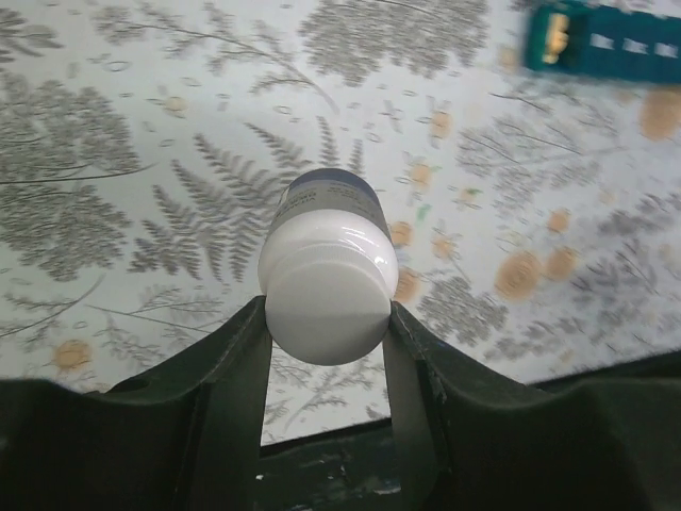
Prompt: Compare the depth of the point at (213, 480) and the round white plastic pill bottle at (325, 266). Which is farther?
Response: The round white plastic pill bottle at (325, 266)

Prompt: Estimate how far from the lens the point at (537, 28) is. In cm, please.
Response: About 25.9 cm

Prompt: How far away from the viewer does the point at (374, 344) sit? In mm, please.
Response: About 135 mm

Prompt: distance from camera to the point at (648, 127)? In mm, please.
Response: About 325 mm

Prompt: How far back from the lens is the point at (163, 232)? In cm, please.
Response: About 24.3 cm

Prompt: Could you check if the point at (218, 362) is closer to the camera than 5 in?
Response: Yes

